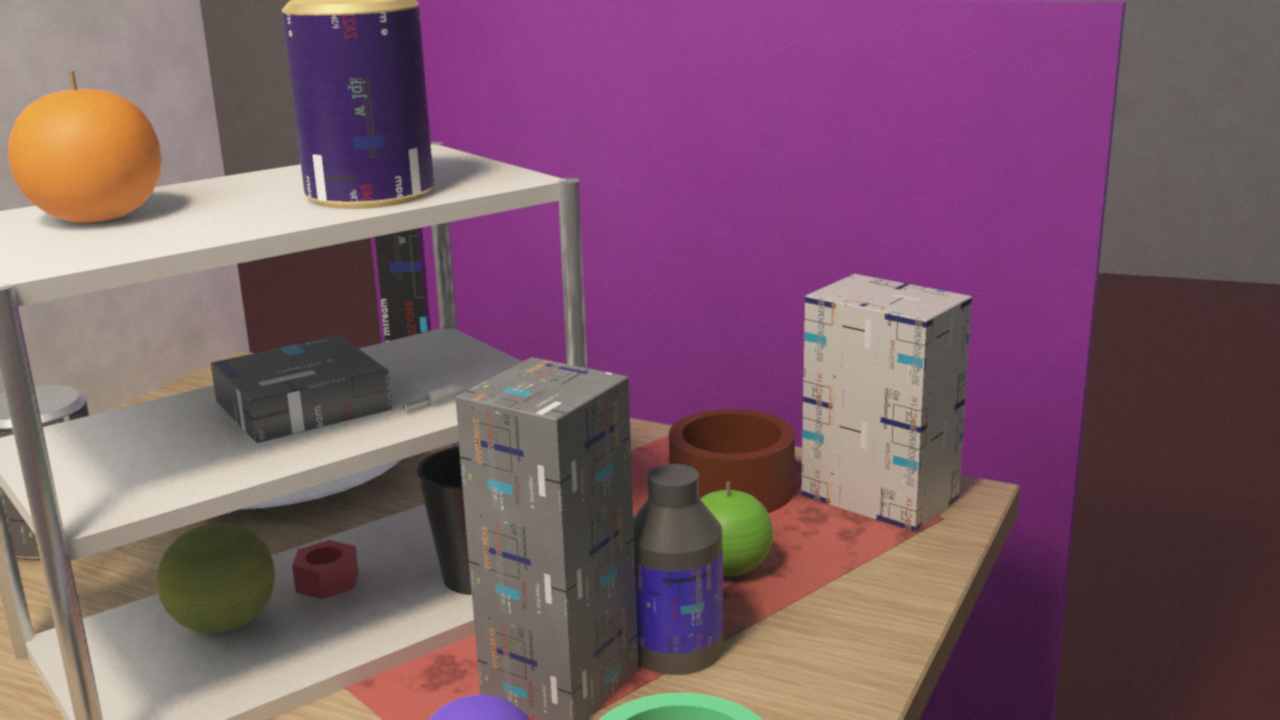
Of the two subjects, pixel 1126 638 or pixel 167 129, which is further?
pixel 1126 638

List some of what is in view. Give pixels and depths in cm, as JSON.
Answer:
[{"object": "nut", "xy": [325, 569], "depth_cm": 83.4}, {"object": "plug", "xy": [436, 397], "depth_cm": 78.8}]

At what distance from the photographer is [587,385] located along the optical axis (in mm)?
692

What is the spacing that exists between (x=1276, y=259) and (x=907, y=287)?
11.388ft

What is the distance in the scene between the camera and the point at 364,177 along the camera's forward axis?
0.702m

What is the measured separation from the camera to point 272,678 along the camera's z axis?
0.755m

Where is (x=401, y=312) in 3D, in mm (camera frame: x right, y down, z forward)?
(-209, -42, 1122)

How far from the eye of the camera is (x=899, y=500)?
0.924 m

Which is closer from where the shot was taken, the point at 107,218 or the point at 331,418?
the point at 107,218

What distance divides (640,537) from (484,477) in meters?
0.109

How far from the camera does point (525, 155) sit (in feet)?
4.581

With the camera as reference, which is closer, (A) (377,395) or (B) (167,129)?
(A) (377,395)

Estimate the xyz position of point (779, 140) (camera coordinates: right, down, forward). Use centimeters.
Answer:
(13.7, -21.6, 125.8)

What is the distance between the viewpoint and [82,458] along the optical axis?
28.82 inches

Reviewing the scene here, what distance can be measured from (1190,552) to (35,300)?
2.276 m

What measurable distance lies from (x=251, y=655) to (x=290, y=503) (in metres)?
0.187

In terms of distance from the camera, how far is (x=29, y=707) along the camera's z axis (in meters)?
0.754

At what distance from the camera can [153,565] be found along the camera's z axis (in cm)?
91.0
